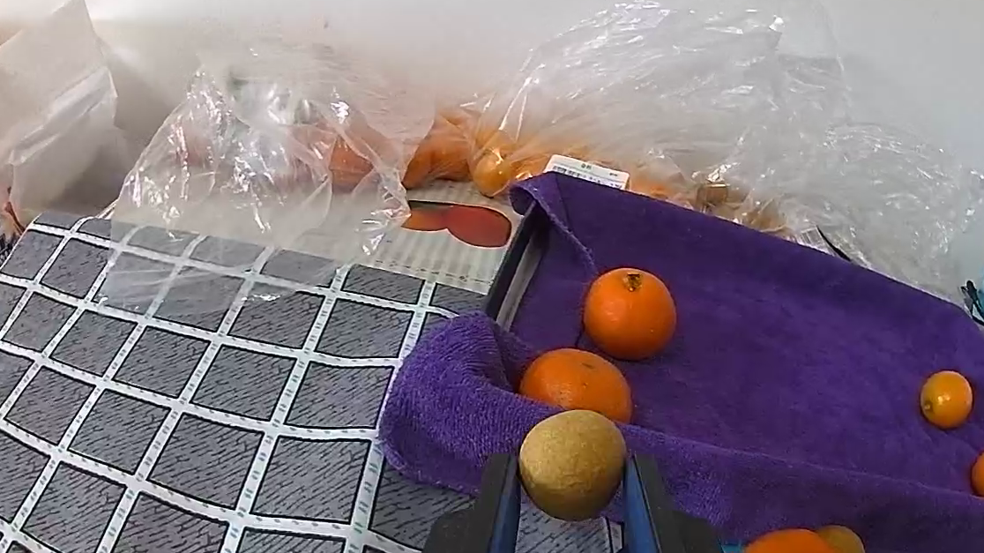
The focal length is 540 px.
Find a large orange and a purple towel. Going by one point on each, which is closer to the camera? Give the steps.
Large orange: pixel (566, 377), depth ≈ 18.4 cm
Purple towel: pixel (777, 413), depth ≈ 24.1 cm
Compare the depths: 18.4 < 24.1
Closer to the camera: large orange
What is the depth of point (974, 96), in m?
0.408
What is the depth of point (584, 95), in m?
0.377
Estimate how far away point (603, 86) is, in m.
0.377
